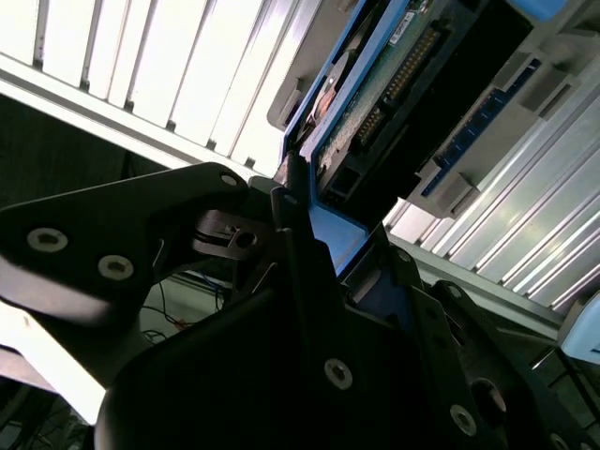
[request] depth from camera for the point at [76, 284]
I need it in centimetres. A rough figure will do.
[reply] About 6 cm.
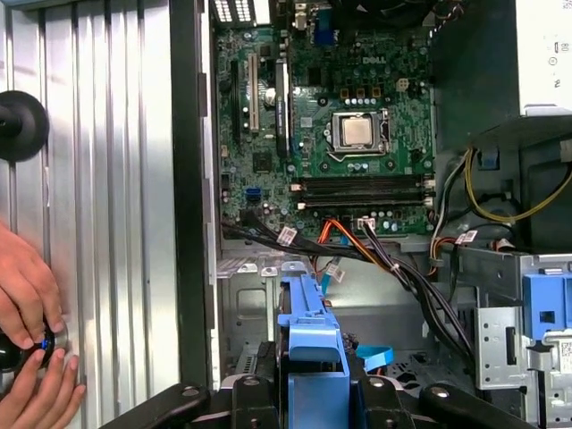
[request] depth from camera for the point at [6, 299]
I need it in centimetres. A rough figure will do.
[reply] About 36 cm.
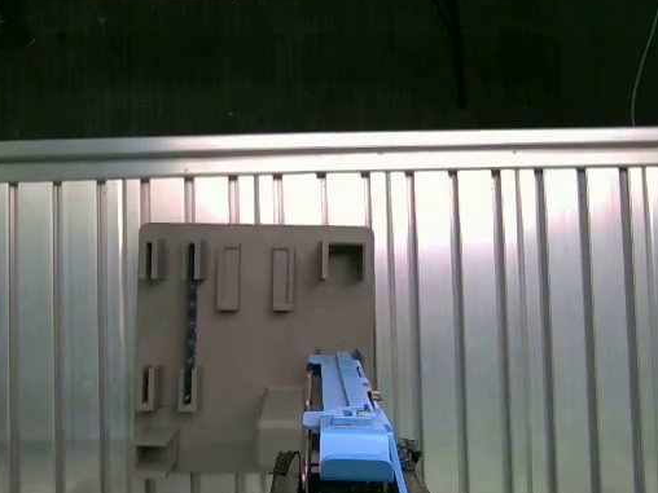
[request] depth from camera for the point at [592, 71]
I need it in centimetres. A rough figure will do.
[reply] About 133 cm.
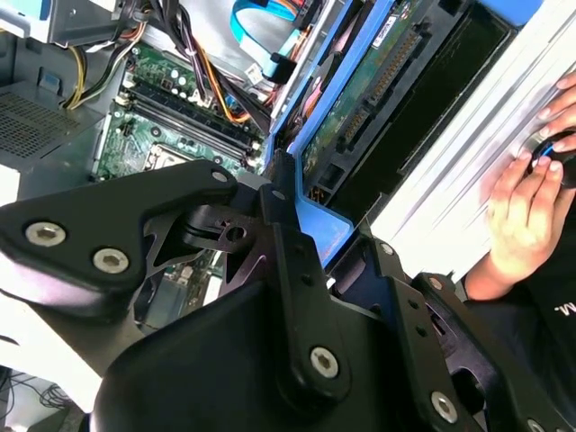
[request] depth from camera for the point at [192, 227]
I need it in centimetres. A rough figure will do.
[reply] About 10 cm.
